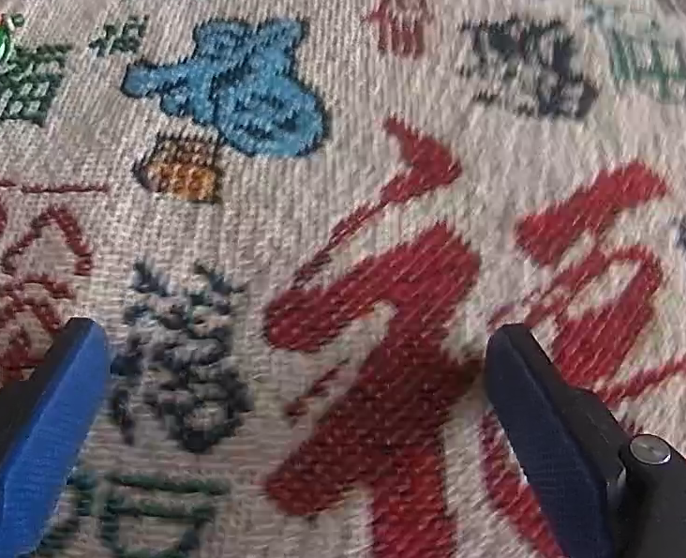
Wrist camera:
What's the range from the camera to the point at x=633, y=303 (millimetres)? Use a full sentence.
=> The estimated depth of the point at x=633, y=303 from the camera is 135 mm.
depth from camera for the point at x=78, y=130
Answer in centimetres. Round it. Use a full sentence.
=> The point at x=78, y=130 appears at a camera distance of 14 cm.
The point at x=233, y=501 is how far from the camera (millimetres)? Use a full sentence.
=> From the viewpoint of this photo, the point at x=233, y=501 is 107 mm away.
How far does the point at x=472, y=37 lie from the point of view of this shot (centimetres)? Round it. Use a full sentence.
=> The distance from the camera to the point at x=472, y=37 is 17 cm.
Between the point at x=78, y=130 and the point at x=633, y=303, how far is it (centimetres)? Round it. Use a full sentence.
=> The point at x=633, y=303 and the point at x=78, y=130 sit about 16 cm from each other.
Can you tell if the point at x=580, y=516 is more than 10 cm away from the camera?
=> no
